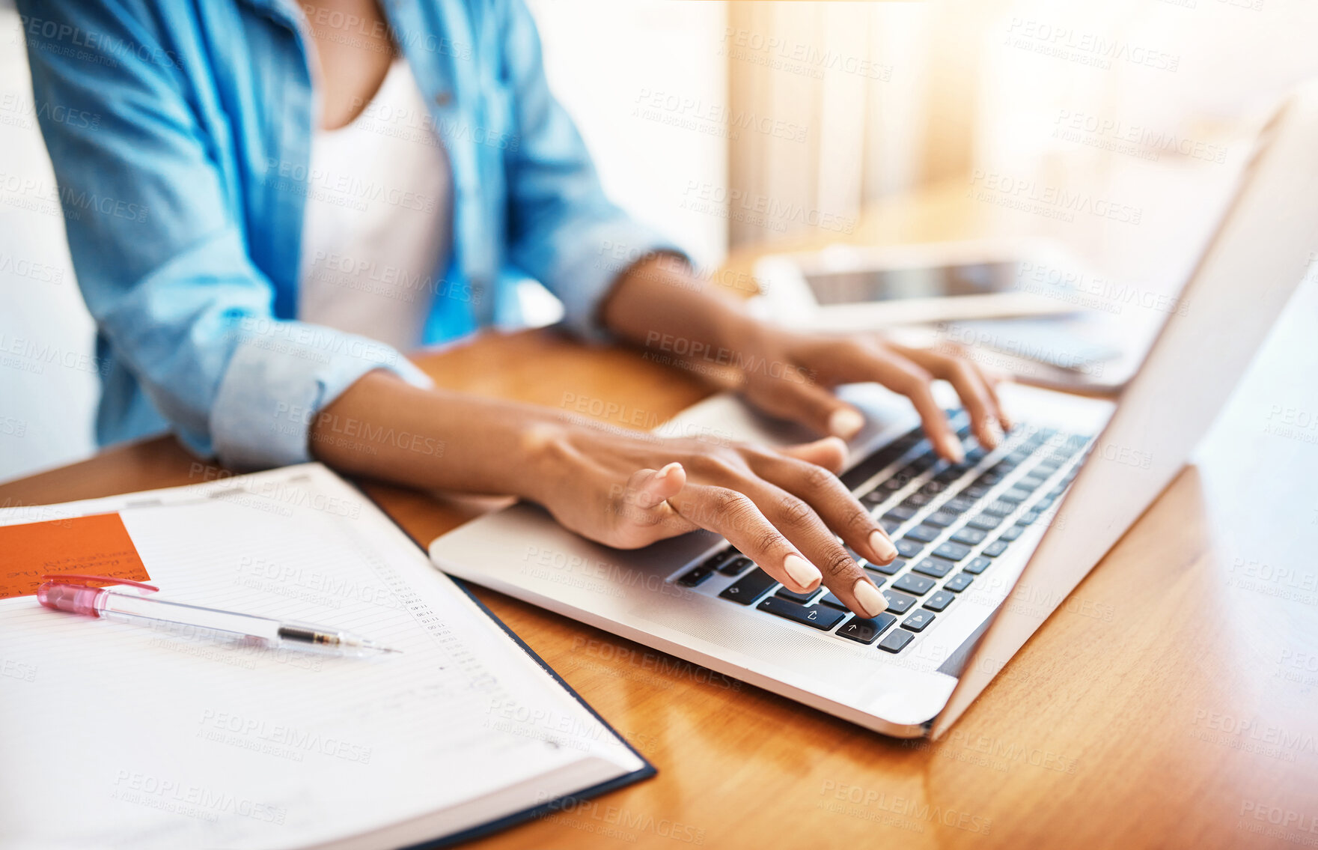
How far does the pen clip lie from the point of view of this shot? Reply in plain English.
Answer: I'd estimate 49 cm.
Depth estimate for the pen, please. Reply in plain English.
Answer: Depth: 47 cm.
What distance separates the laptop key at <801, 613> from the camera? Reply in plain English.
Answer: It's roughly 48 cm from the lens.
Depth of the laptop keyboard from the viewer? Reply in plain English.
Answer: 55 cm.
From end to end, how long is the laptop key at <801, 613>? Reply in plain English.
Answer: Maybe 3 cm.
How long is the pen clip physically? Reply in plain English.
Answer: Looks like 5 cm.
What's the z-distance of the pink pen cap from the camera? Reply in plain English.
Answer: Somewhere near 48 cm.
